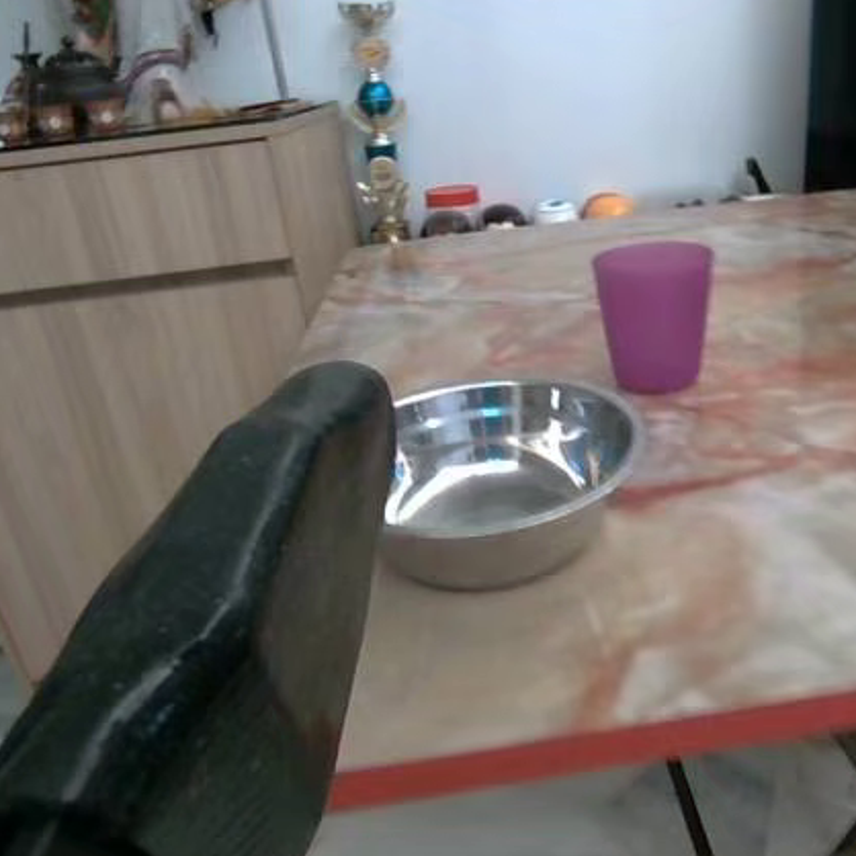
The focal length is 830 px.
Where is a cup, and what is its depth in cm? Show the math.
Position in the image: (650, 312)
Endpoints: (603, 317), (707, 317)
Size in the image = 707 − 603 = 104 px
Actual size ≈ 6.1 cm
Distance from the camera = focal length × actual size / size in the image = 830 × 6.1 / 104 = 48.7 cm
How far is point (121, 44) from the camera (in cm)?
119.8
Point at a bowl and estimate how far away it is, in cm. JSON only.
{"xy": [500, 476], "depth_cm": 40.5}
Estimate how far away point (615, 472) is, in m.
0.34
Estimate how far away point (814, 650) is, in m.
0.29
